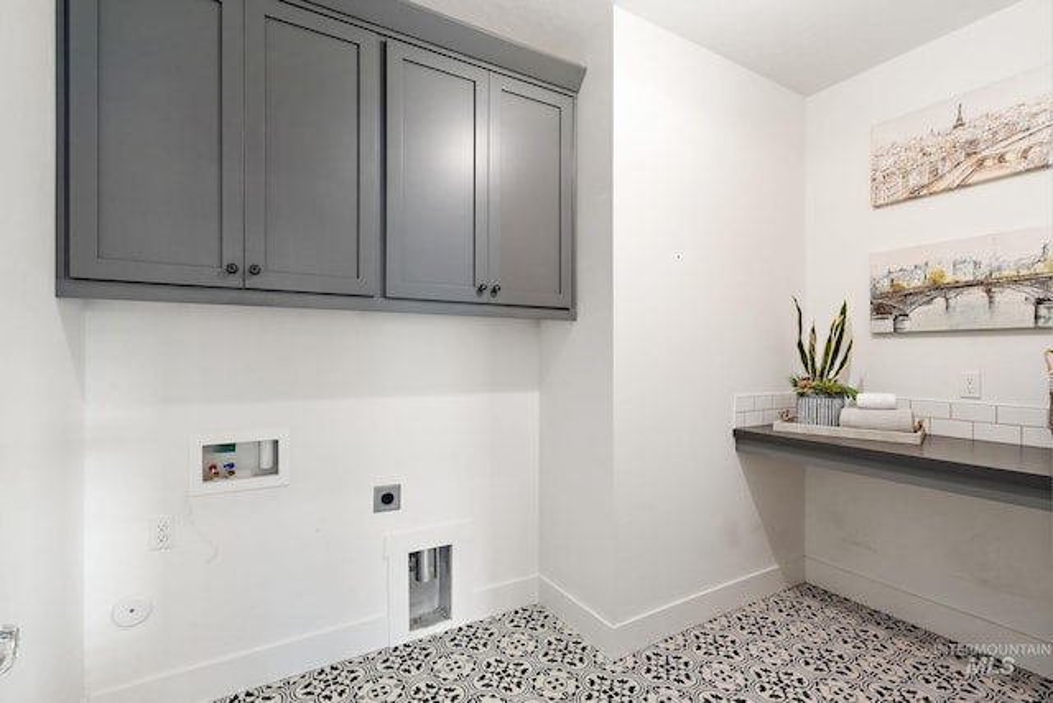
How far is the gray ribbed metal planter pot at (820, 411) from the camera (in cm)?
214.1
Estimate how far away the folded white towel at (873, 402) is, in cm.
201.6
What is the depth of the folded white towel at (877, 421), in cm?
196.1
